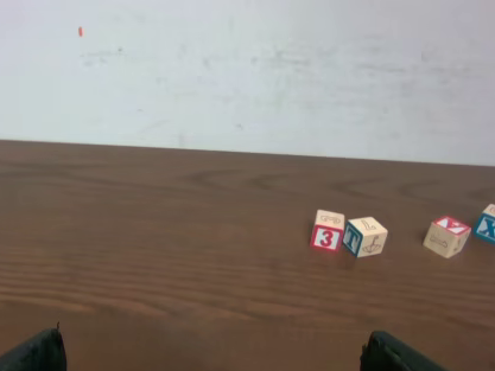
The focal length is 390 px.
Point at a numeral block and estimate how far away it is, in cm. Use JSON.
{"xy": [448, 232], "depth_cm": 39.6}
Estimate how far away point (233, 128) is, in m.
0.593
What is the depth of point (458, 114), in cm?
56.9
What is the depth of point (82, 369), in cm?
27.7
